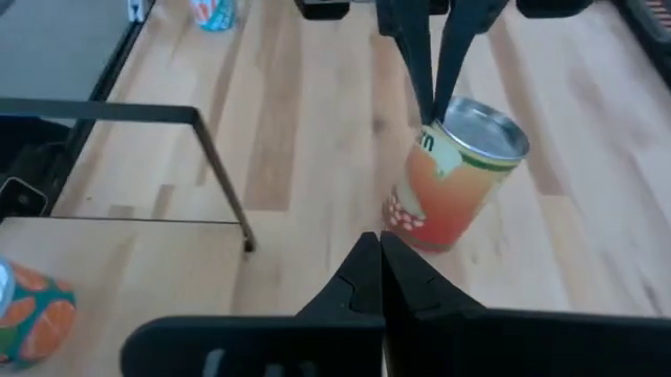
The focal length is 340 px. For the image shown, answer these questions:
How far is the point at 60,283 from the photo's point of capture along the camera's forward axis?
0.800ft

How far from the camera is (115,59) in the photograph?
1.423 feet

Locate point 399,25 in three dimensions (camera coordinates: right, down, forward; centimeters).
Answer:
(3.7, -9.9, 20.3)

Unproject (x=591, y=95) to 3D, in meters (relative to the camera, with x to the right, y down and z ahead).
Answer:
(0.331, -0.124, 0.439)

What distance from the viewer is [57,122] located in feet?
1.221

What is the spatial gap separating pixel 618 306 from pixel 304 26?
486mm

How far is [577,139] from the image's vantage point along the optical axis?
1.314 feet

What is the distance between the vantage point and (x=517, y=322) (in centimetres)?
3.5

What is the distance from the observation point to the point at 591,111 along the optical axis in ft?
1.395

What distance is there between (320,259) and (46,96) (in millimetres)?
378

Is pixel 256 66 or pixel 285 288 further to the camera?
pixel 256 66

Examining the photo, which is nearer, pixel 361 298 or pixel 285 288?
pixel 361 298

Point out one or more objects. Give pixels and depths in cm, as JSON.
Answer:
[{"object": "orange can", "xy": [455, 176], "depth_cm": 21.9}]

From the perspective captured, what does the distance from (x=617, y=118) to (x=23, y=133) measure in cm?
66.6

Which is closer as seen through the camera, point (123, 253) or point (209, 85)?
point (123, 253)

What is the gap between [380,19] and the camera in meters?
0.221

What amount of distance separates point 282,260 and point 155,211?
0.136 m

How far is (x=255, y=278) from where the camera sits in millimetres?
303
